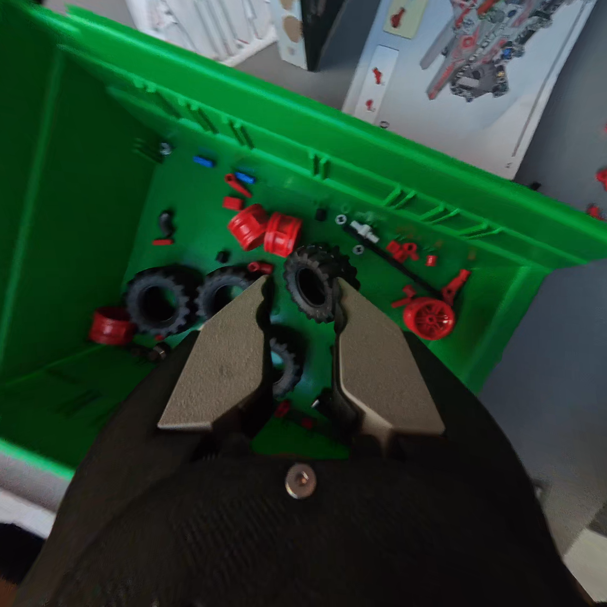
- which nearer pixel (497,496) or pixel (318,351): Pixel (497,496)
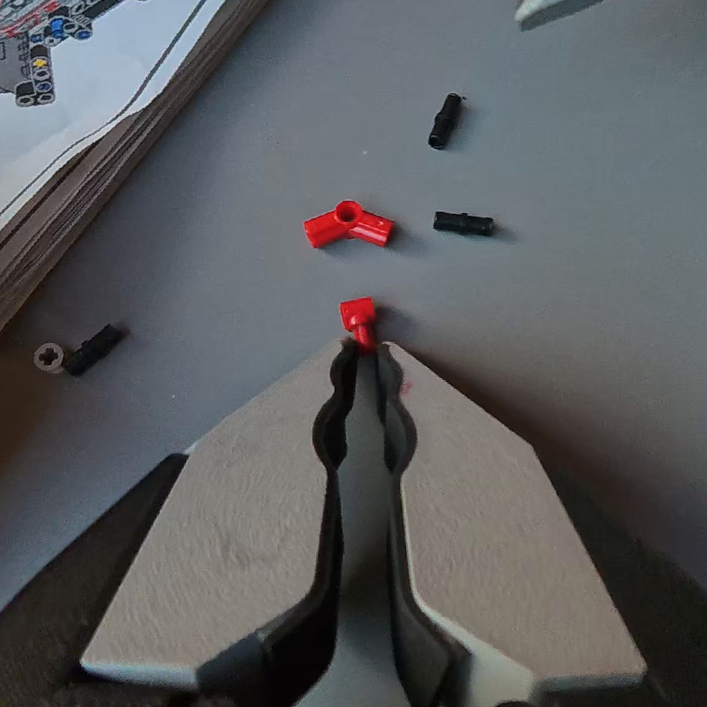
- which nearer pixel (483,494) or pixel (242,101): Pixel (483,494)
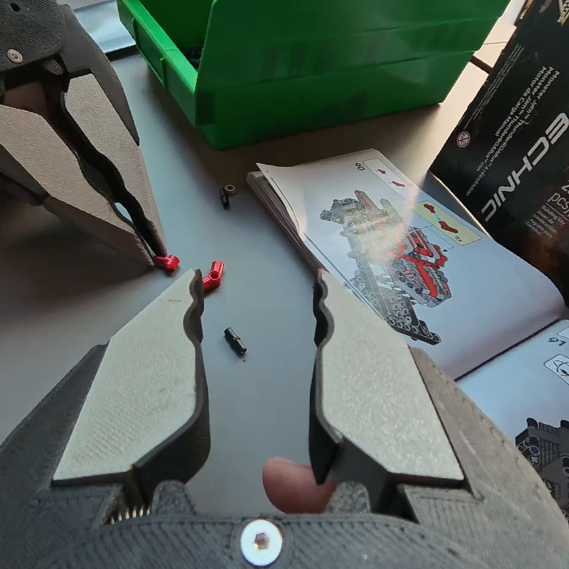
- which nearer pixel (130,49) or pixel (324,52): Pixel (324,52)
